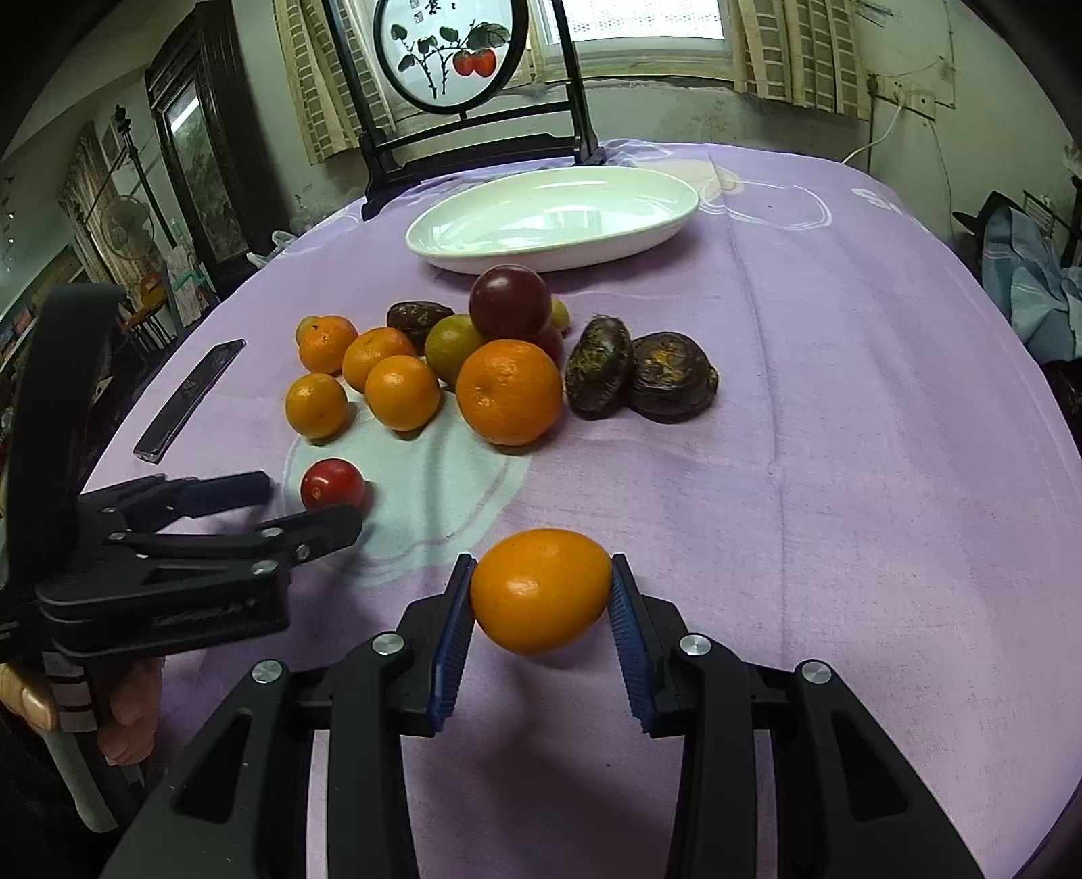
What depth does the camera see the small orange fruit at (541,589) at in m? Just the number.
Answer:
0.097
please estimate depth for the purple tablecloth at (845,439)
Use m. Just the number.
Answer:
0.151
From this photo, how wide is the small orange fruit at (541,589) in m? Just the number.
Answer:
0.036
